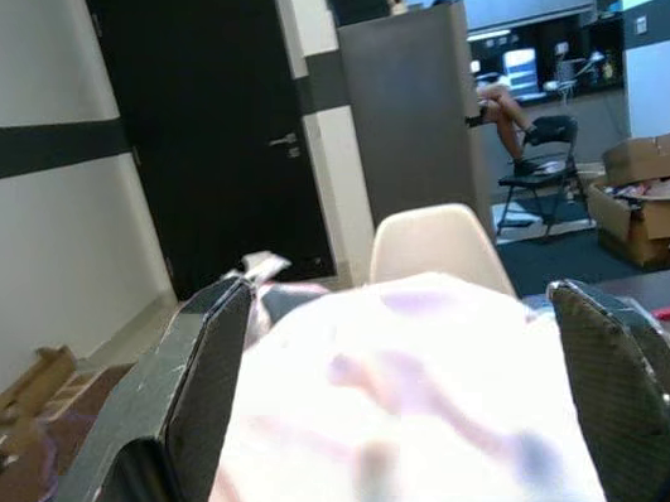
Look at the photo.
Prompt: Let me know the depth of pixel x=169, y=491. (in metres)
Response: About 0.072 m

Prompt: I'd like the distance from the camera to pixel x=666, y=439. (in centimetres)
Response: About 6.9 cm

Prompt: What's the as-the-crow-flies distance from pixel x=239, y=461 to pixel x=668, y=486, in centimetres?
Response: About 22.9 cm

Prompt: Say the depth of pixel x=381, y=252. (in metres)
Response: About 1.291 m

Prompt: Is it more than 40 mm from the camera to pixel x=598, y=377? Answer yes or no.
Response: Yes

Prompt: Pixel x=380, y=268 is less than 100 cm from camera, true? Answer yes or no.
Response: No

